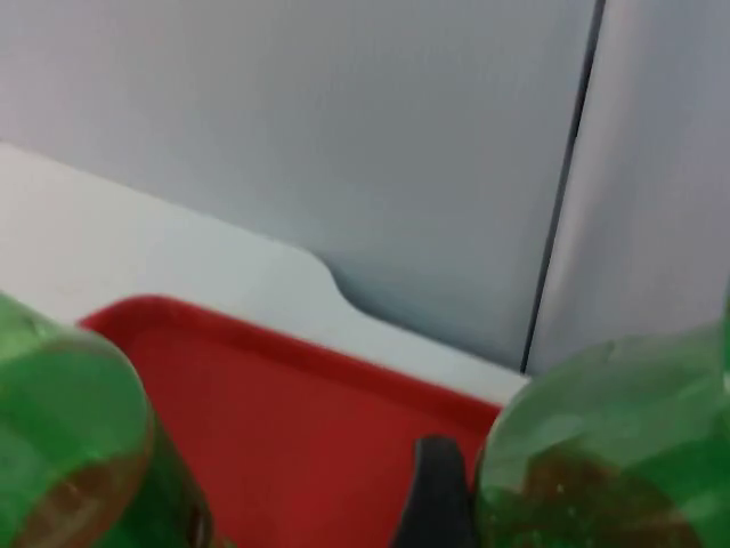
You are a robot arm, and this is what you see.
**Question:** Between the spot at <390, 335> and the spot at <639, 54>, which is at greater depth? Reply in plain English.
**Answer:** My answer is the spot at <390, 335>.

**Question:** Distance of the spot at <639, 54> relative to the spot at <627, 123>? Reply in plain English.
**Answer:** They're about 1.1 inches apart.

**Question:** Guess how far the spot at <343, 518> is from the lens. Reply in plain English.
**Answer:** It's roughly 12.1 inches from the lens.

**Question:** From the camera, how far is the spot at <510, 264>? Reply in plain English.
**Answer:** Around 13.1 inches.

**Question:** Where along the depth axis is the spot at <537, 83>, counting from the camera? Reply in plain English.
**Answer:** Around 9.9 inches.

